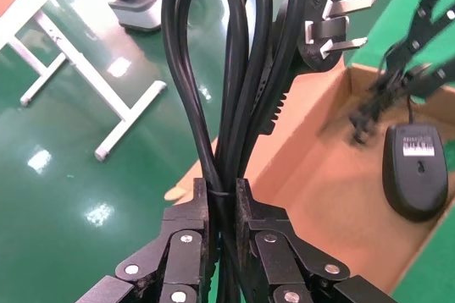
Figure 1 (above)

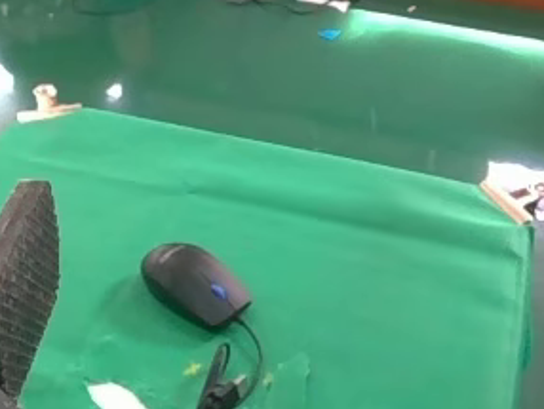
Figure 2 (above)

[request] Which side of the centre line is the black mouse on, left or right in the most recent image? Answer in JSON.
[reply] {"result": "left"}
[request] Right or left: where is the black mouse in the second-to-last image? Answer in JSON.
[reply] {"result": "right"}
